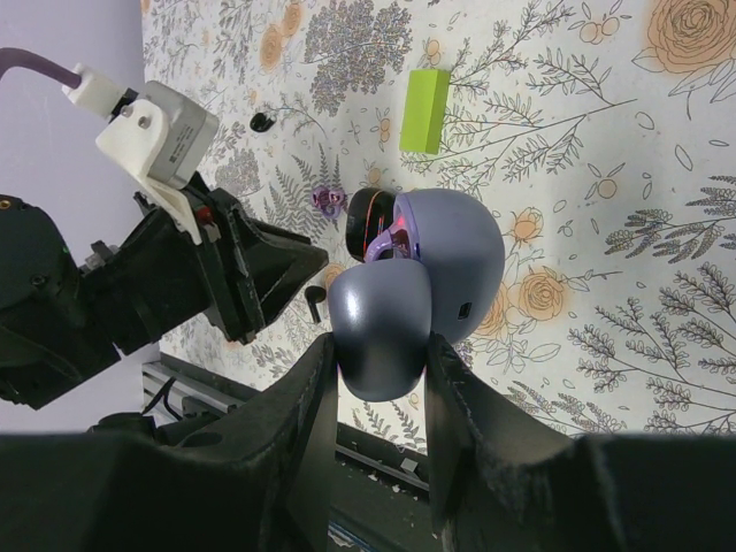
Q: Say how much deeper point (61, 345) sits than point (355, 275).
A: My estimate is 0.115 m.
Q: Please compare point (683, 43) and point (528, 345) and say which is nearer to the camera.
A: Going with point (683, 43).
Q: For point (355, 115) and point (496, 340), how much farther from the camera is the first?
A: Depth difference is 0.088 m.
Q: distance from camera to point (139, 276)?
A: I'd say 0.274 m.
